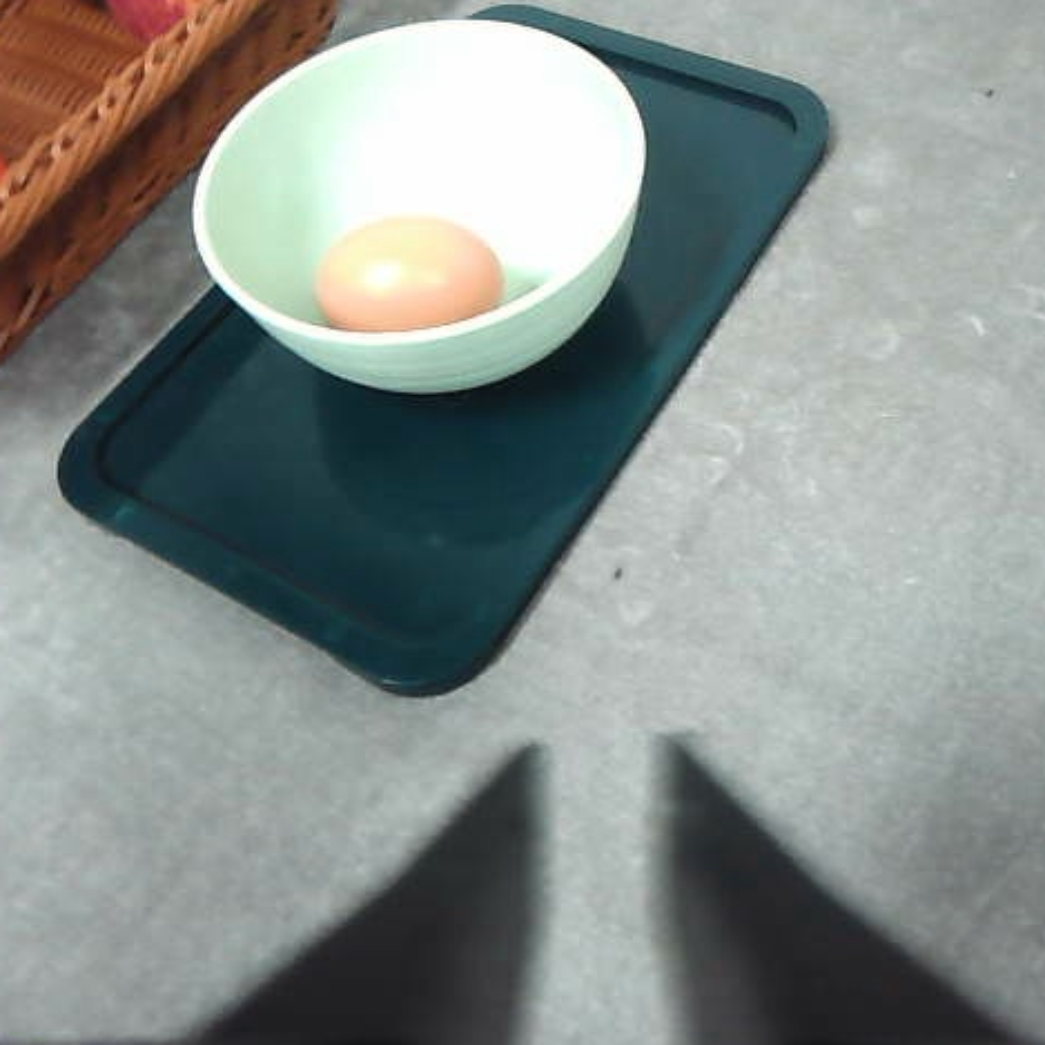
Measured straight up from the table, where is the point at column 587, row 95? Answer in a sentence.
Measured up from the table, the point at column 587, row 95 is at 54 millimetres.

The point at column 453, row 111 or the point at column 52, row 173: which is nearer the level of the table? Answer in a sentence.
Of the point at column 453, row 111 and the point at column 52, row 173, the point at column 453, row 111 is lower.

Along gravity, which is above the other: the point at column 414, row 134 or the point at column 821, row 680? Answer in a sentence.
The one that's higher is the point at column 414, row 134.

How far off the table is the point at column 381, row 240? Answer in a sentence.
Relative to the table, the height of the point at column 381, row 240 is 49 millimetres.

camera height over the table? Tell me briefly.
The camera is 265 millimetres above the table.

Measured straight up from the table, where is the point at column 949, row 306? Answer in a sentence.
Relative to the table, the height of the point at column 949, row 306 is 0 millimetres.

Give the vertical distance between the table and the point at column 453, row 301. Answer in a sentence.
Relative to the table, the height of the point at column 453, row 301 is 41 millimetres.

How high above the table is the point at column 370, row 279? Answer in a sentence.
Relative to the table, the height of the point at column 370, row 279 is 47 millimetres.

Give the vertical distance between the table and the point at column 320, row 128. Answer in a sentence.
The point at column 320, row 128 is 48 millimetres above the table.

